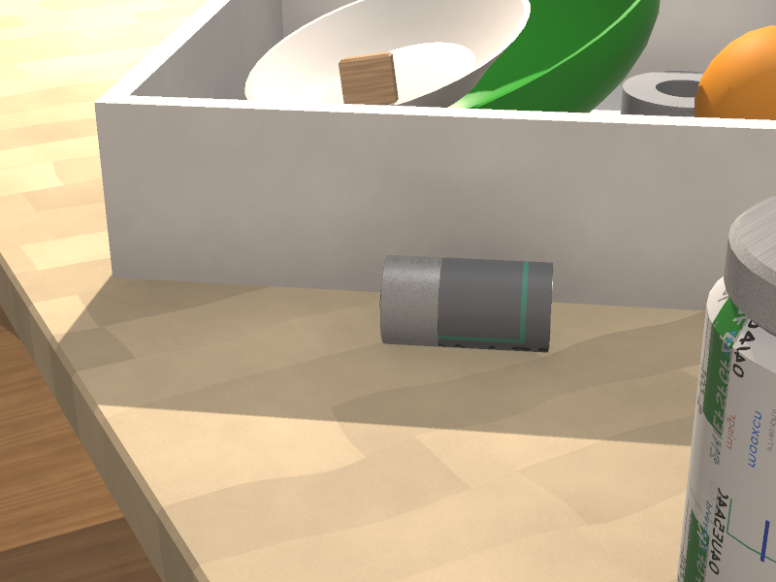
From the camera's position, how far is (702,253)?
510 mm

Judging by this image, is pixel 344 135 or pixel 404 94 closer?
pixel 344 135

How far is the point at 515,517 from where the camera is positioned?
39.7cm

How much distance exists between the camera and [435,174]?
512 mm

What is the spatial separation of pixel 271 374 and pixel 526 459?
102 mm

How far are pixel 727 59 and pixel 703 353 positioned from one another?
30.9 cm

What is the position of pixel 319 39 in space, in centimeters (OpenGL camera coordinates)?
(-3.5, 13.0, -68.7)

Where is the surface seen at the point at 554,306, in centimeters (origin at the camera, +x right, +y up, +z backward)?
(6.5, -0.6, -52.5)

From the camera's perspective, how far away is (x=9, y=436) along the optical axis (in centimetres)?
169.3

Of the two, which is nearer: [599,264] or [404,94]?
[599,264]

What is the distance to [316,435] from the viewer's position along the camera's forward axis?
1.441 feet

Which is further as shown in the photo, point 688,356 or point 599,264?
point 599,264

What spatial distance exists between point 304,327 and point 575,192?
115 mm

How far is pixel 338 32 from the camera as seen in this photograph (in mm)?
690

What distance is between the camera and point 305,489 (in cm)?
41.1

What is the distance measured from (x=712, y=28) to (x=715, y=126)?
29.2cm

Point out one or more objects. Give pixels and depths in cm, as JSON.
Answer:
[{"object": "plate", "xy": [403, 30], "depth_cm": 68.6}]

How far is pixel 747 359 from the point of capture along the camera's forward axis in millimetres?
297
